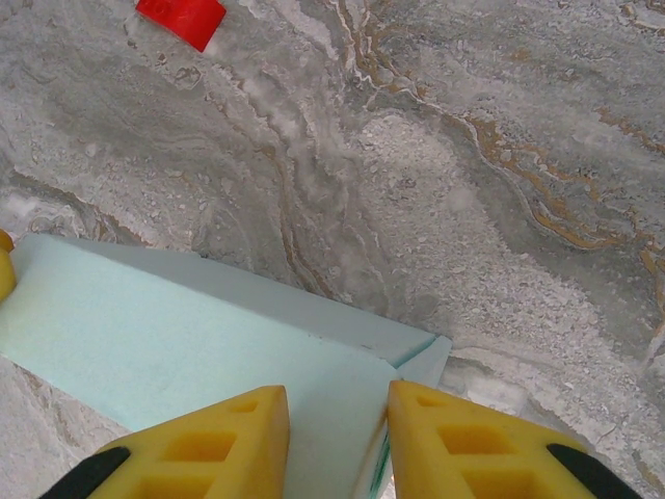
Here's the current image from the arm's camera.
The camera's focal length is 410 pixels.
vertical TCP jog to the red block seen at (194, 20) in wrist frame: 95 mm up.
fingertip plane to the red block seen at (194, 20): 224 mm.
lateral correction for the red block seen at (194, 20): Left.
